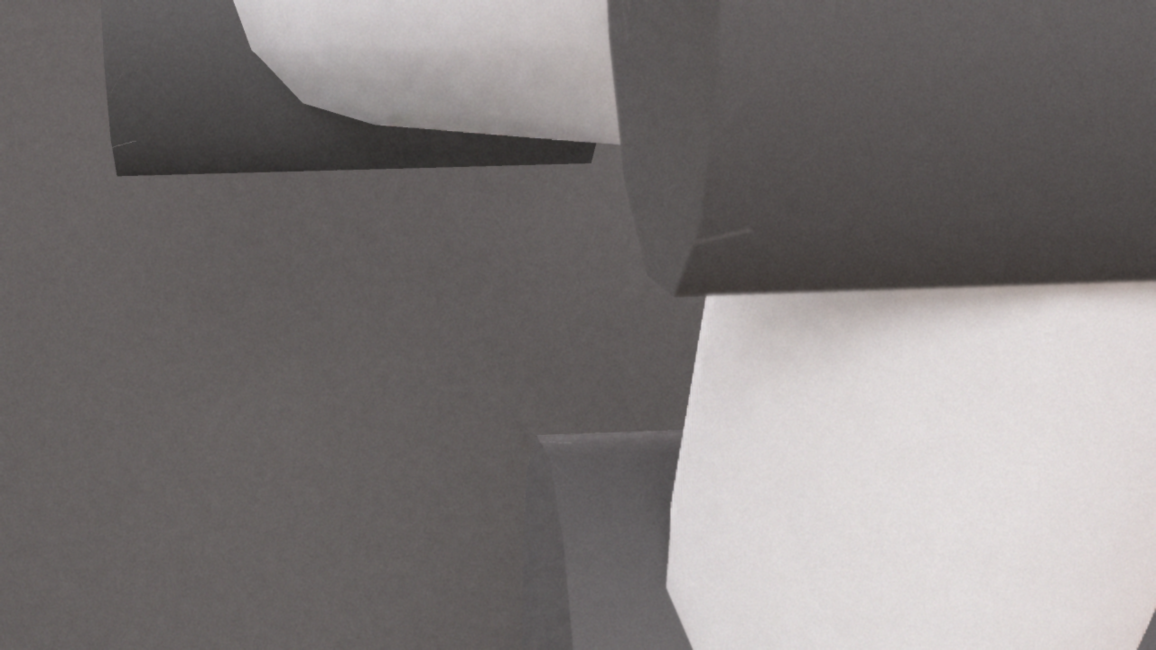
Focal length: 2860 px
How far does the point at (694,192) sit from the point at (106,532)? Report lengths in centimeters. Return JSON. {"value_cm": 49.5}
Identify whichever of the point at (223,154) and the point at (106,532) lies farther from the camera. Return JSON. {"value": "point at (106,532)"}
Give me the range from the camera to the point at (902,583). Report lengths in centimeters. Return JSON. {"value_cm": 31.8}
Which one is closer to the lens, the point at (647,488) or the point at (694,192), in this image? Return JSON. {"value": "point at (694,192)"}
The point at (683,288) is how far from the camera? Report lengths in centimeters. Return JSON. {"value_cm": 25.7}
